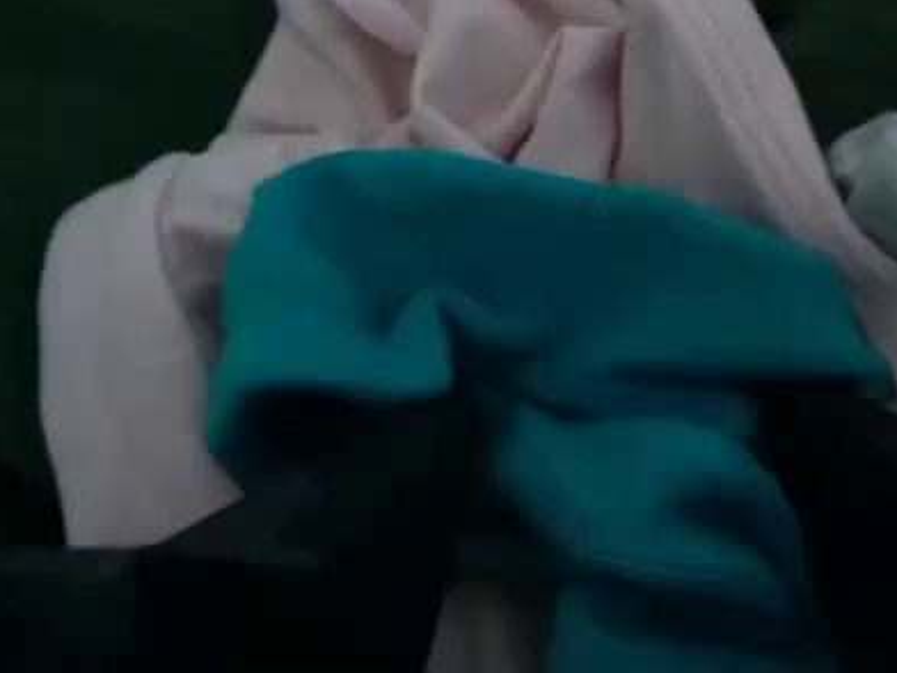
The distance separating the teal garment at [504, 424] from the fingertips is 2 centimetres.
